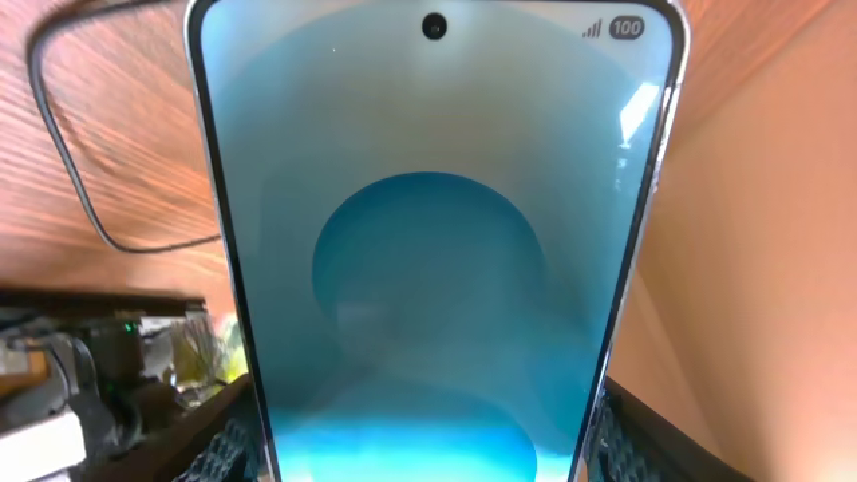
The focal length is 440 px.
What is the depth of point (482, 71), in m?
0.063
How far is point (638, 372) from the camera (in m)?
0.898
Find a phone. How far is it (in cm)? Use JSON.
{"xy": [435, 131], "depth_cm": 6.7}
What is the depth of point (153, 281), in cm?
46.7
